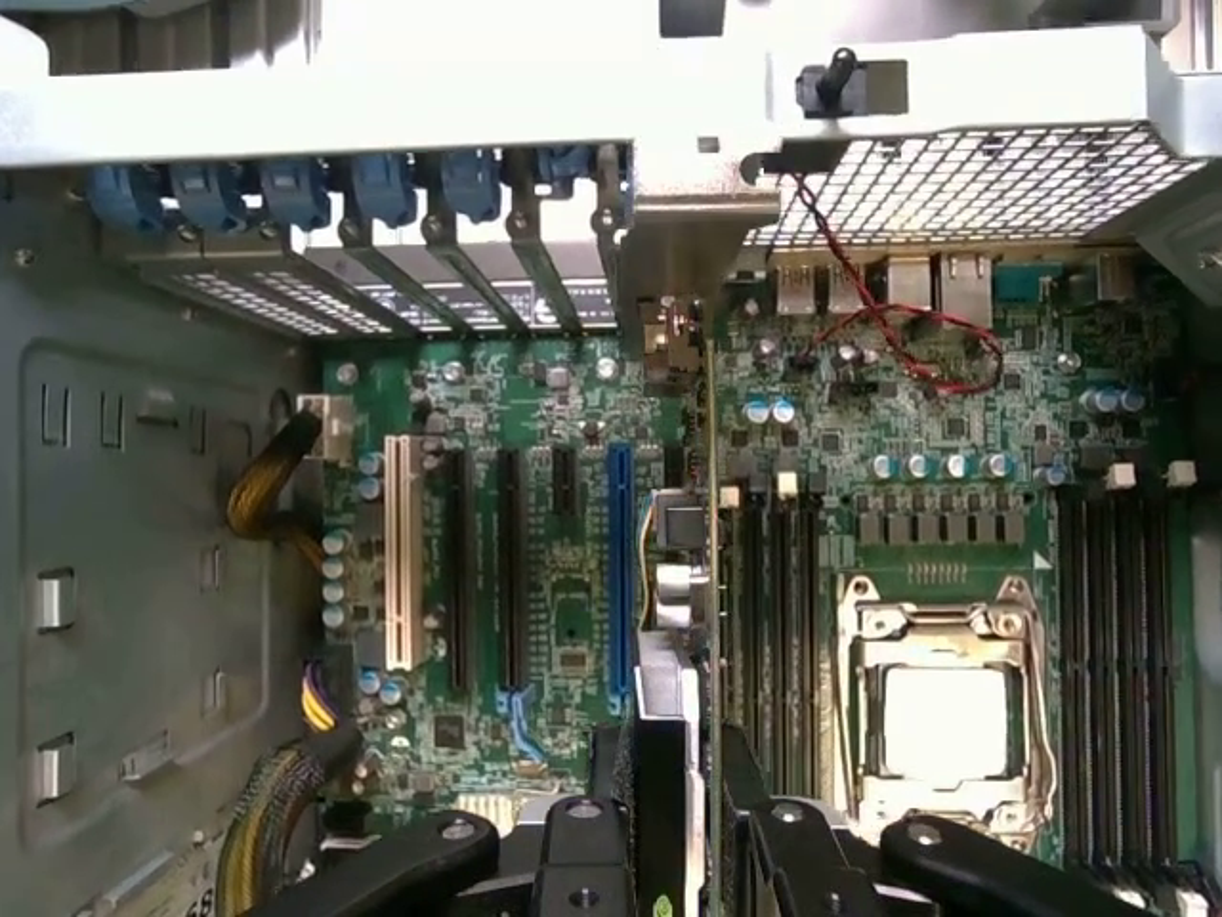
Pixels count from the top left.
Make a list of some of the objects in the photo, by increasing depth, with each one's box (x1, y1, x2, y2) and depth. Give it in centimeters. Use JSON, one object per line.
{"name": "blue plastic clip", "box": [441, 149, 502, 224], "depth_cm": 16.4}
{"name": "blue plastic clip", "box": [349, 153, 418, 229], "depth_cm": 16.5}
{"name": "blue plastic clip", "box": [260, 159, 332, 231], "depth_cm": 16.7}
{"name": "blue plastic clip", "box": [170, 164, 248, 233], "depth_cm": 16.8}
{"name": "blue plastic clip", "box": [537, 145, 594, 199], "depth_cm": 16.8}
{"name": "blue plastic clip", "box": [86, 166, 166, 235], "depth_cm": 16.8}
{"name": "black yellow cable bundle", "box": [216, 722, 361, 917], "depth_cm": 21.3}
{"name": "black yellow cable bundle", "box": [227, 411, 323, 569], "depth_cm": 22.5}
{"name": "black memory slot", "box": [1142, 499, 1178, 862], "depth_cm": 26.5}
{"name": "black memory slot", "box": [1111, 493, 1155, 864], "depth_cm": 26.7}
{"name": "black memory slot", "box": [1086, 499, 1123, 864], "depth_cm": 26.8}
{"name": "black memory slot", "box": [1058, 487, 1092, 865], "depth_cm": 26.8}
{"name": "black memory slot", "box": [794, 495, 821, 799], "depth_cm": 27.4}
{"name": "black memory slot", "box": [768, 497, 796, 793], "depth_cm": 27.6}
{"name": "black expansion slot", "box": [552, 445, 580, 520], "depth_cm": 27.7}
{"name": "black memory slot", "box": [739, 481, 766, 757], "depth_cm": 27.7}
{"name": "blue expansion slot", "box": [607, 443, 636, 714], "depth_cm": 27.9}
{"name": "black memory slot", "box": [496, 449, 529, 690], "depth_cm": 27.9}
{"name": "black memory slot", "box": [445, 449, 477, 693], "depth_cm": 28.1}

